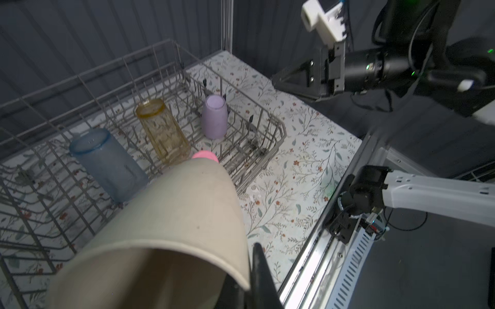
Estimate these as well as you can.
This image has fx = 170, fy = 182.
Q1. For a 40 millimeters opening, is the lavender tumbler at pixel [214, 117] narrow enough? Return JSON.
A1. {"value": false}

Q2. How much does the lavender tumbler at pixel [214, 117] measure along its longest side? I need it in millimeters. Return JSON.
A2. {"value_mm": 118}

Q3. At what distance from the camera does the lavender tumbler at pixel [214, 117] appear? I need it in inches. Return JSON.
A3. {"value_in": 17.7}

